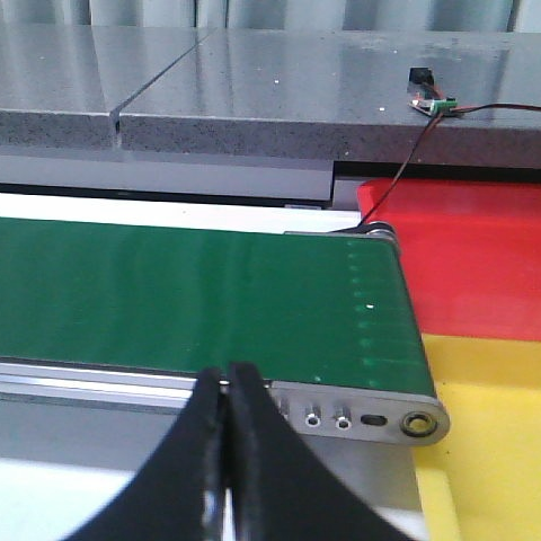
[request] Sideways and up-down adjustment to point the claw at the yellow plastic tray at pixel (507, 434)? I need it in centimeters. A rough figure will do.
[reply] Right 16 cm; down 13 cm
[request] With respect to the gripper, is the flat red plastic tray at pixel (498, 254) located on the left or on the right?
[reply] Right
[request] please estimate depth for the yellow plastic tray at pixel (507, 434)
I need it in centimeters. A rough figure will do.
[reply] Around 32 cm
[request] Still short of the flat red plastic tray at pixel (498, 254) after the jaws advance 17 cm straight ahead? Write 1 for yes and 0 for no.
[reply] 1
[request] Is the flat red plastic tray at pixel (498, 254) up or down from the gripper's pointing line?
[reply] Down
